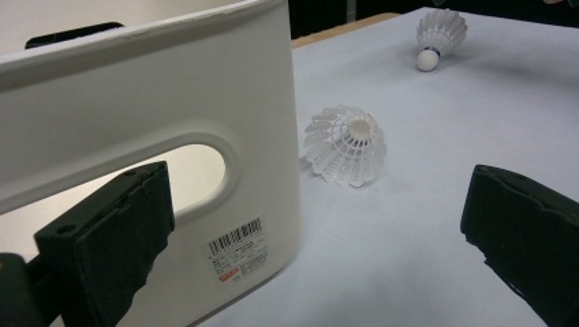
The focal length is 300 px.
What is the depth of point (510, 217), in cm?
6.8
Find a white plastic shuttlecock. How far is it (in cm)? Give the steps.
Position in the image: (344, 139)
Opposite edges: (305, 141), (385, 150)
Size in pixels = √((385 − 305)² + (150 − 141)²) = 81 px
Real size ≈ 6.6 cm
Depth = focal length × real size ÷ size in pixels = 300 × 6.6 ÷ 81 = 24.4 cm
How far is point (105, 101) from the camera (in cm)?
7.7
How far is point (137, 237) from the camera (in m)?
0.074
